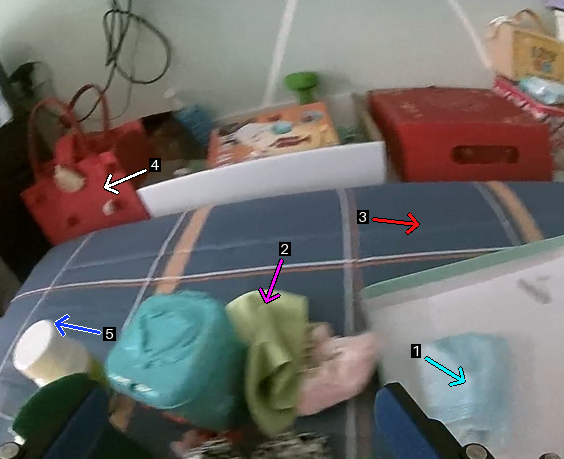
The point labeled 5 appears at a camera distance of 13.3 in.
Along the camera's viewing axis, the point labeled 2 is 10.8 in out.
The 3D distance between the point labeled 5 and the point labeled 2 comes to 11.9 in.
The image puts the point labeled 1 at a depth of 6.7 in.
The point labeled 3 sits 14.1 in from the camera.
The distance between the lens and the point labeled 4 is 21.0 in.
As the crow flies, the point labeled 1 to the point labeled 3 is 8.5 in.
